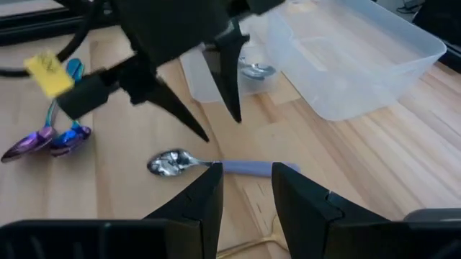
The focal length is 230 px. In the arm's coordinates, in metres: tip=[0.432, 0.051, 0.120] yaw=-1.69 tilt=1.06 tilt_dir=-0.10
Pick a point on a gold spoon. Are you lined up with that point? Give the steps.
Gold spoon: at (276, 237)
Spot straight below the gripper: (244, 245)
Gap right in the image ≈ 0.029 m
Gap up in the image ≈ 0.004 m
Image right, in the arm's axes = (cos(yaw), sin(yaw)) = (cos(-1.69), sin(-1.69)) = (-0.119, -0.993)
Image up, in the arm's axes = (-sin(yaw), cos(yaw)) = (0.993, -0.119)
Move = gap right × image right + gap up × image up = 0.029 × (-0.119, -0.993) + 0.004 × (0.993, -0.119) = (0.001, -0.029) m
Target = tip + move = (0.432, 0.051) + (0.001, -0.029) = (0.433, 0.022) m
Distance to move = √(0.001² + (-0.029)²) = 0.029 m
Lined up (within 0.02 m)? 0.029 ≥ 0.02, so no
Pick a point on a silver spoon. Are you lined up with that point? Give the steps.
Silver spoon: at (168, 164)
Spot straight below the gripper: (244, 245)
Gap right in the image ≈ -0.080 m
Gap up in the image ≈ 0.081 m
Image right, in the arm's axes = (cos(yaw), sin(yaw)) = (cos(-1.69), sin(-1.69)) = (-0.119, -0.993)
Image up, in the arm's axes = (-sin(yaw), cos(yaw)) = (0.993, -0.119)
Move = gap right × image right + gap up × image up = -0.080 × (-0.119, -0.993) + 0.081 × (0.993, -0.119) = (0.090, 0.070) m
Target = tip + move = (0.432, 0.051) + (0.090, 0.070) = (0.522, 0.121) m
Distance to move = √(0.090² + 0.070²) = 0.114 m
Lined up (within 0.02 m)? 0.114 ≥ 0.02, so no
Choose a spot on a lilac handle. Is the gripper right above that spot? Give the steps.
Lilac handle: at (258, 168)
Spot straight below the gripper: (244, 245)
Gap right in the image ≈ 0.018 m
Gap up in the image ≈ 0.076 m
Image right, in the arm's axes = (cos(yaw), sin(yaw)) = (cos(-1.69), sin(-1.69)) = (-0.119, -0.993)
Image up, in the arm's axes = (-sin(yaw), cos(yaw)) = (0.993, -0.119)
Move = gap right × image right + gap up × image up = 0.018 × (-0.119, -0.993) + 0.076 × (0.993, -0.119) = (0.073, -0.027) m
Target = tip + move = (0.432, 0.051) + (0.073, -0.027) = (0.505, 0.024) m
Distance to move = √(0.073² + (-0.027)²) = 0.078 m
Lined up (within 0.02 m)? 0.078 ≥ 0.02, so no
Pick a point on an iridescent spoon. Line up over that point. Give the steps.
Iridescent spoon: at (69, 140)
Spot straight below the gripper: (244, 245)
Gap right in the image ≈ -0.190 m
Gap up in the image ≈ 0.100 m
Image right, in the arm's axes = (cos(yaw), sin(yaw)) = (cos(-1.69), sin(-1.69)) = (-0.119, -0.993)
Image up, in the arm's axes = (-sin(yaw), cos(yaw)) = (0.993, -0.119)
Move = gap right × image right + gap up × image up = -0.190 × (-0.119, -0.993) + 0.100 × (0.993, -0.119) = (0.122, 0.177) m
Target = tip + move = (0.432, 0.051) + (0.122, 0.177) = (0.554, 0.228) m
Distance to move = √(0.122² + 0.177²) = 0.215 m
Lined up already (within 0.02 m)? 0.215 ≥ 0.02, so no
